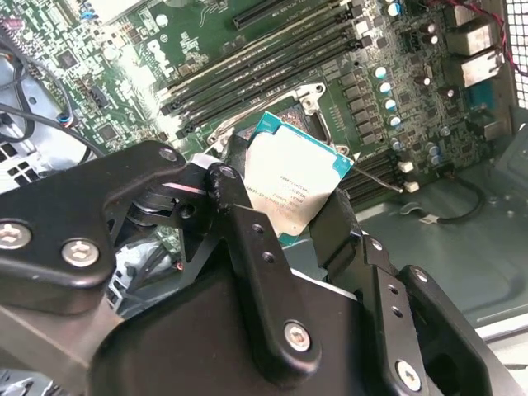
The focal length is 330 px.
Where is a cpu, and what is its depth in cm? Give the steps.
Position in the image: (293, 186)
Opposite edges: (246, 153), (324, 203)
Size in pixels = sqrt((324 - 246)^2 + (203 - 153)^2) = 93 px
Actual size ≈ 4.2 cm
Depth = focal length * actual size / size in pixels = 330 * 4.2 / 93 = 14.9 cm
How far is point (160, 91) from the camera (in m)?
0.236
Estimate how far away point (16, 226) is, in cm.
5.8
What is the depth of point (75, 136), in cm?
26.1
